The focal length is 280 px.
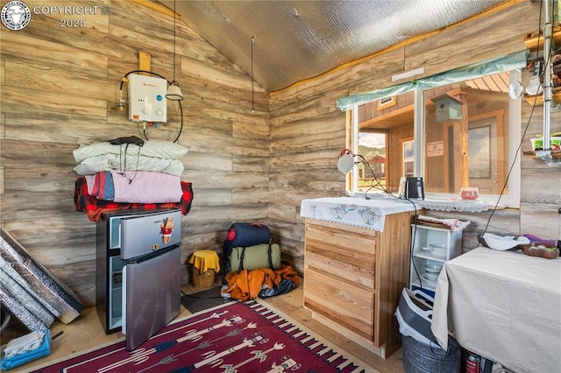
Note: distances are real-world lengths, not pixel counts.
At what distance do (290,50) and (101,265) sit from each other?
2561 mm

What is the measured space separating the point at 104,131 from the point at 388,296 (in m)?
2.75

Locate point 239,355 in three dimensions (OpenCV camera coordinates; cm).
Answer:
(-27, 112, 189)

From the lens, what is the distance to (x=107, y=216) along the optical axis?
2.01 m

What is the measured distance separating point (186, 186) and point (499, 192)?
2515 millimetres

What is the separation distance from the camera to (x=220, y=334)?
2.12 meters

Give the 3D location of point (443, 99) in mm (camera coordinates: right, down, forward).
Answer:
(1314, -701, 2277)

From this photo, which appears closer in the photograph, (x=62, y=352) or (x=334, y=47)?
(x=62, y=352)

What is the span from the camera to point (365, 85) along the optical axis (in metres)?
2.62

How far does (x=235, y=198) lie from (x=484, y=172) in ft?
8.06

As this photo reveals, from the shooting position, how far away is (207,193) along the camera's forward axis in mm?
3209

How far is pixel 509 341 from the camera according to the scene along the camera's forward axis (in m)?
1.22

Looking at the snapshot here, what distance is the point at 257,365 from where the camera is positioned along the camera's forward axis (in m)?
1.79

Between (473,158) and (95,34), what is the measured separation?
10.9 ft

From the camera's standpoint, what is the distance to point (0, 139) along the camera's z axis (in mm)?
2201

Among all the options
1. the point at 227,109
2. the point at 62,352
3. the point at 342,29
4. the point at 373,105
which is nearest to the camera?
the point at 62,352

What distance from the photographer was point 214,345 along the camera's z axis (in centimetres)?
198

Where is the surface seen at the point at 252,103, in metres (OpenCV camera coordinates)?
(-0.35, -1.04, 3.57)

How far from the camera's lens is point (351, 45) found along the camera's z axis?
251 centimetres

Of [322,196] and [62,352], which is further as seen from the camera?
[322,196]

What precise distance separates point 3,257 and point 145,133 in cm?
146

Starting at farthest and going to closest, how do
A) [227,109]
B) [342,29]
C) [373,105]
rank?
[227,109] → [373,105] → [342,29]
